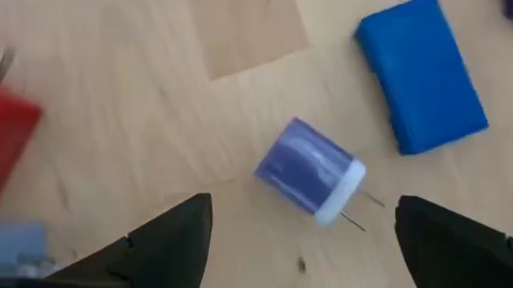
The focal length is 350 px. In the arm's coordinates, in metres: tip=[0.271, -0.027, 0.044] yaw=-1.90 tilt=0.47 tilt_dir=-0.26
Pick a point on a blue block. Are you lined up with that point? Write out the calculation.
Blue block: pixel (422, 74)
Where the gripper would land: (300, 204)
Gap right in the picture: about 0.051 m
Gap up in the picture: about 0.052 m
Picture right, in the arm's axes = (cos(yaw), sin(yaw)) = (cos(-1.90), sin(-1.90)) = (-0.323, -0.946)
Picture up, in the arm's axes = (-sin(yaw), cos(yaw)) = (0.946, -0.323)
Move = gap right * picture right + gap up * picture up = 0.051 * (-0.323, -0.946) + 0.052 * (0.946, -0.323) = (0.033, -0.065) m
Goal = tip + move = (0.271, -0.027) + (0.033, -0.065) = (0.304, -0.092) m
Distance to move = sqrt(0.033^2 + (-0.065)^2) = 0.073 m
Lined up (within 0.02 m)? 0.073 >= 0.02, so no
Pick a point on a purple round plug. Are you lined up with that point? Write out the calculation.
Purple round plug: pixel (311, 184)
Where the gripper would land: (300, 204)
Gap right in the picture: about 0.004 m
Gap up in the picture: about 0.008 m
Picture right, in the arm's axes = (cos(yaw), sin(yaw)) = (cos(-1.90), sin(-1.90)) = (-0.323, -0.946)
Picture up, in the arm's axes = (-sin(yaw), cos(yaw)) = (0.946, -0.323)
Move = gap right * picture right + gap up * picture up = 0.004 * (-0.323, -0.946) + 0.008 * (0.946, -0.323) = (0.006, -0.006) m
Goal = tip + move = (0.271, -0.027) + (0.006, -0.006) = (0.277, -0.033) m
Distance to move = sqrt(0.006^2 + (-0.006)^2) = 0.008 m
Lined up (within 0.02 m)? 0.008 < 0.02, so yes
